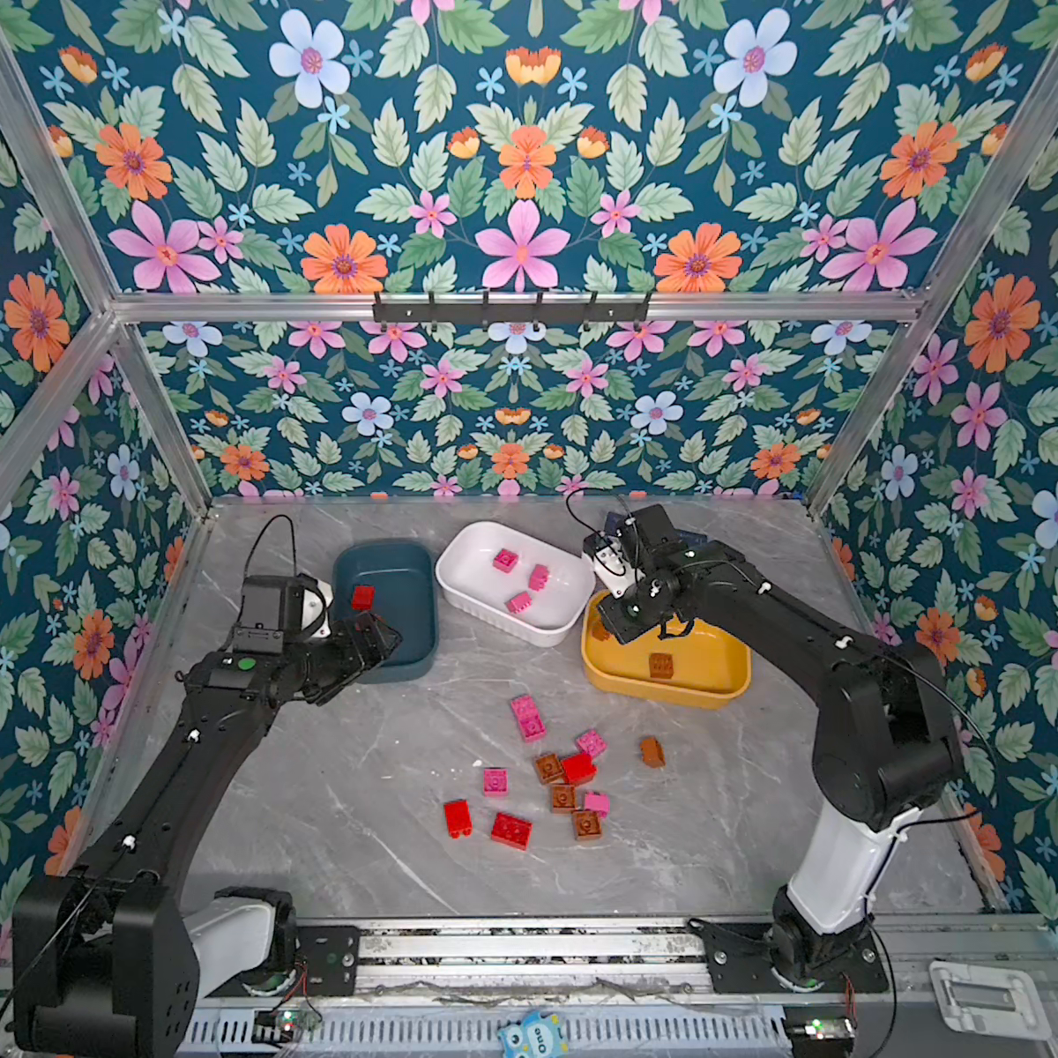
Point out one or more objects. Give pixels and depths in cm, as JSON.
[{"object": "red lego brick upright", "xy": [458, 814], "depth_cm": 85.4}, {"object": "pink double lego brick", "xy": [531, 722], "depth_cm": 92.5}, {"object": "pink lego brick cluster", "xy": [495, 780], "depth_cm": 86.7}, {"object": "large red lego brick", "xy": [508, 830], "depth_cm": 83.9}, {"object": "orange lego brick", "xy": [562, 799], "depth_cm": 85.7}, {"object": "red lego brick", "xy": [578, 771], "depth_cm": 87.9}]
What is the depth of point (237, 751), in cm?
54.1
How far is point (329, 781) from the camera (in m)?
0.891
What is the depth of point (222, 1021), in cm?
72.0
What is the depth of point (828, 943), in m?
0.633
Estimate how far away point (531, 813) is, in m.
0.865
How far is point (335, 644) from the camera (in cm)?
74.2
